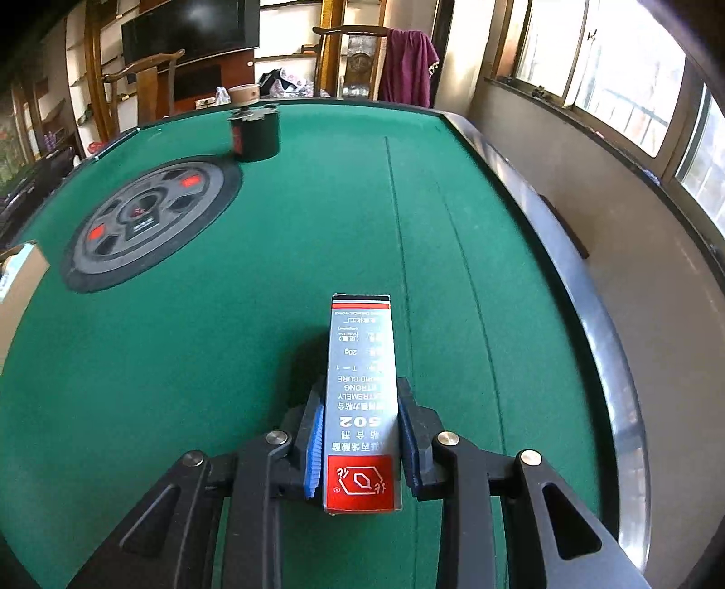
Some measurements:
please estimate depth for point column 333, row 386
In inches, please. Round it.
4 in.
In terms of distance from the camera, does point column 286, row 375 exceed point column 382, row 161? Answer yes or no.
No.
Relative to the camera, is point column 480, row 97 farther off than point column 574, row 332? Answer yes or no.
Yes.
What depth does the camera see point column 206, row 418 at (inches)? Round it.
5 in.
